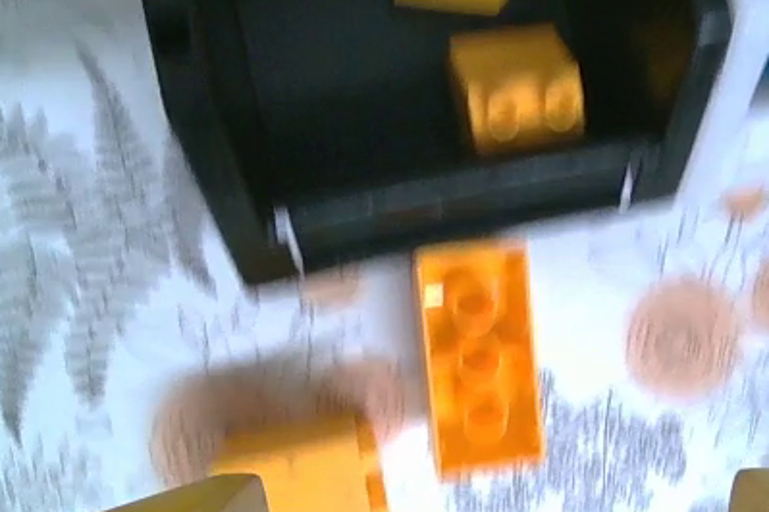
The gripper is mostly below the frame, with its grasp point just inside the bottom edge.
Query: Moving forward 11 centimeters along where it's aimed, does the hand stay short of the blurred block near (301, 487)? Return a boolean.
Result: False
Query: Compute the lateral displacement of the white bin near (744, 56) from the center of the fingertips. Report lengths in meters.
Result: My estimate is 0.057 meters right.
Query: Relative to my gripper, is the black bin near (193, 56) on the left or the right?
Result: For the black bin near (193, 56), it's left.
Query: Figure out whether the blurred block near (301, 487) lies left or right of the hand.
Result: Going by the photo, left.
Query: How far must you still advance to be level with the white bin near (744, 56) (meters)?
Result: I'd say 0.105 meters.
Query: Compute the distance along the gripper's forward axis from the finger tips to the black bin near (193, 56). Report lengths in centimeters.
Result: About 7.5 centimeters, forward only.
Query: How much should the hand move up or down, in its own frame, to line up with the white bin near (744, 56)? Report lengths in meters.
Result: Shift 0.032 meters up.
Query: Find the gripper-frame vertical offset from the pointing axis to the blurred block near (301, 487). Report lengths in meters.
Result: The gripper should go 0.074 meters down.
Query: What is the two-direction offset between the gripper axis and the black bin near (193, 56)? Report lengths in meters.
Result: You'd move 0.059 meters left and 0.039 meters up.
